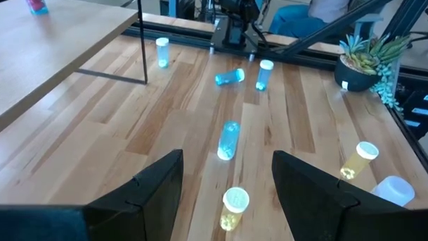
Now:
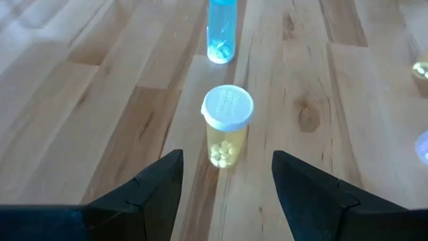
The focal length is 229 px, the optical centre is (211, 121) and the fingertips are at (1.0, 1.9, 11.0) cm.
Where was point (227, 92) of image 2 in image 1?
[237, 192]
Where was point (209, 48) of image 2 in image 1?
[219, 149]
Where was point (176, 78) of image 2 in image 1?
[198, 167]
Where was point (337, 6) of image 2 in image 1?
[299, 122]
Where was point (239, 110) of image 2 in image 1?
[242, 203]
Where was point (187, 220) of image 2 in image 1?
out of view
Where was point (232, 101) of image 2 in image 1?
[238, 197]
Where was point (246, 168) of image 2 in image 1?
[241, 231]
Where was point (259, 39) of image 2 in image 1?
[250, 143]
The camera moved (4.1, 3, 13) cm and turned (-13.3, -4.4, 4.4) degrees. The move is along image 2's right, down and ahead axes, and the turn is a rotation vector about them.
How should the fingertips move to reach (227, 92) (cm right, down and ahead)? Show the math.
In image 1: (237, 192)
Lens distortion: small
Without the rotation = (237, 192) rotated by (13.3, 4.4, -4.4) degrees = (257, 134)
Shift in y = 134 - 92 = 42 px
Pixels from centre = 134 - 121 = 13 px
Depth = (focal length * move down - pixels from centre * move ahead) / shift = (229 * 3 - 13 * 13) / 42 = (687 - 169) / 42 = 518 / 42 = 12.3 cm
Right of the camera = (x - centre x) * depth / focal length = (227 - 211) * 12.3 / 229 = 0.9 cm
Down from the camera = (y - centre y) * depth / focal length = (92 - 121) * 12.3 / 229 = -1.6 cm
From the fingertips = (right, down, depth) - fingertips = (0.9, -1.6, 12.3) - (1.0, 1.9, 11.0) = (-0.1, -3.5, 1.3) cm
If I closed now, would that point be between the fingertips? no
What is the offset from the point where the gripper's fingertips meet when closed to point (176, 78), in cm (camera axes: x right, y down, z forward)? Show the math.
In image 1: (198, 167)
Lens distortion: small
Without the rotation = (198, 167) rotated by (13.3, 4.4, -4.4) degrees = (217, 113)
Shift in x = 217 - 176 = 41 px
Pixels from centre = 217 - 211 = 6 px
Depth = (focal length * move right - pixels from centre * move ahead) / shift = (229 * 4.1 - 6 * 13) / 41 = (938.9 - 78) / 41 = 860.9 / 41 = 21.0 cm
Right of the camera = (x - centre x) * depth / focal length = (176 - 211) * 21.0 / 229 = -3.2 cm
Down from the camera = (y - centre y) * depth / focal length = (78 - 121) * 21.0 / 229 = -3.9 cm
From the fingertips = (right, down, depth) - fingertips = (-3.2, -3.9, 21.0) - (1.0, 1.9, 11.0) = (-4.2, -5.8, 10.0) cm
If I closed now, would that point be between the fingertips? no
